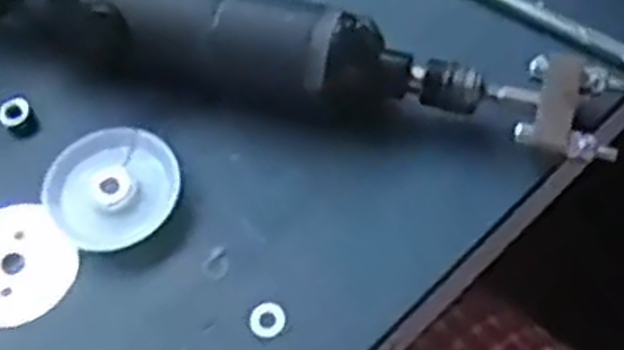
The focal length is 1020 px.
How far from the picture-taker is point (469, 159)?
365 millimetres

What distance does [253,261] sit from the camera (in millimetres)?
368

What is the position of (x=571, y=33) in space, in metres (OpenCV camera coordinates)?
(0.104, -0.056, 0.402)

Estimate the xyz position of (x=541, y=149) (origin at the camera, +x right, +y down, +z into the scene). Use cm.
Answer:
(8.1, -0.9, 35.7)

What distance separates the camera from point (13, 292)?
36.5 centimetres

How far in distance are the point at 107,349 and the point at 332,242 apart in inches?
3.40

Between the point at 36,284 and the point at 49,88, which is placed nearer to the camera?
the point at 36,284

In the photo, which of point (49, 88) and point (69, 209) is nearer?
point (69, 209)

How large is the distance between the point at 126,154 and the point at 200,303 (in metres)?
0.064

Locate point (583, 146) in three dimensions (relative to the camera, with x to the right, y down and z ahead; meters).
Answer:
(0.095, -0.010, 0.355)

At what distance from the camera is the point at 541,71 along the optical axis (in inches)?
14.81

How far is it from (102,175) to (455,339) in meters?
0.151

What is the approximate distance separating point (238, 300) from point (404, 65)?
106 mm

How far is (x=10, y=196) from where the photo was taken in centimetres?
38.9

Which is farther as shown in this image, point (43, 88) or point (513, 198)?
point (43, 88)

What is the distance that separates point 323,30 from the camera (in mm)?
367

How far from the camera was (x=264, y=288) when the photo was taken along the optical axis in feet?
1.185

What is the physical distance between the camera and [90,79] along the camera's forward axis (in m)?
0.409

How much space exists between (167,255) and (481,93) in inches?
5.07

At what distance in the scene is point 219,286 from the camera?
1.192ft

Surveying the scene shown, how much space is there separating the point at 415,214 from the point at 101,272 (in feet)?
0.376
